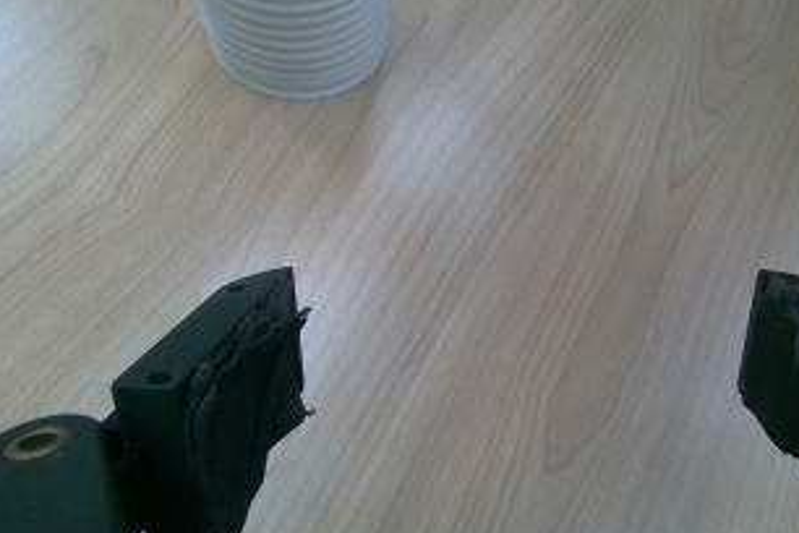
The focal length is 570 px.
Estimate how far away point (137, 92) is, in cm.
21.1
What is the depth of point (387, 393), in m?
0.18
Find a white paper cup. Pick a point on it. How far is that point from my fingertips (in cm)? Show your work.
Where the fingertips would meet: at (515, 325), depth ≈ 11.2 cm
White paper cup: at (296, 30), depth ≈ 18.8 cm
Ahead = object depth - fingertip depth = 18.8 - 11.2 = 7.6 cm
Right of the fingertips ≈ -6.6 cm
Down from the fingertips ≈ -9.4 cm
Distance = √(ahead² + right² + down²) = √(7.6² + (-6.6)² + (-9.4)²) = 13.8 cm
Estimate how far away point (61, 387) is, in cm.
17.1
